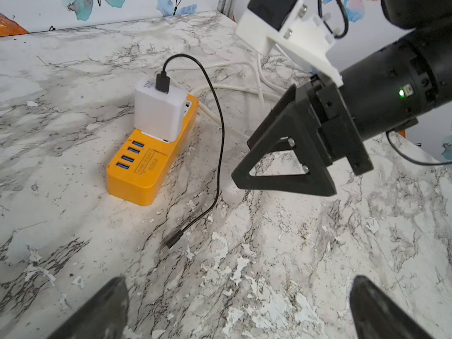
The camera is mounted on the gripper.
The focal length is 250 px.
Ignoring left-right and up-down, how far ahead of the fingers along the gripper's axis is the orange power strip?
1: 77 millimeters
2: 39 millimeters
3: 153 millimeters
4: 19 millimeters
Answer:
3
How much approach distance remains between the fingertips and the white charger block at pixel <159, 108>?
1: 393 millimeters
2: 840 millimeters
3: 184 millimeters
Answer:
3
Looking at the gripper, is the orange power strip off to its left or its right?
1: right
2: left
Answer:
2
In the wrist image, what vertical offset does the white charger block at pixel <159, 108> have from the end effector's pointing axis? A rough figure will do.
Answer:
Up: 4 millimeters
